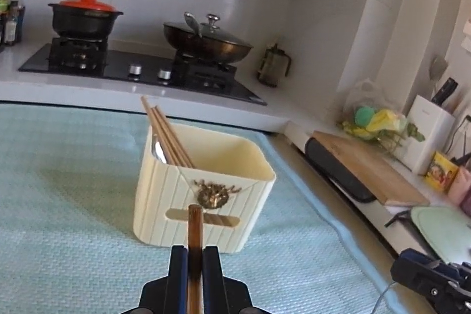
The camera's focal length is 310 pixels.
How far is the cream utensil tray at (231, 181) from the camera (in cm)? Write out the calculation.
Physical span ≈ 15.5 cm
Edges: (139, 179), (264, 202)
Span in the image = sqrt((264 - 139)^2 + (202 - 179)^2) = 127 px
Distance = focal length * physical span / span in the image = 310 * 15.5 / 127 = 37.8 cm
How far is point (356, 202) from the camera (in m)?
0.60
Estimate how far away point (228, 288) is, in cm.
9.2
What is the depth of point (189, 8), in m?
1.13
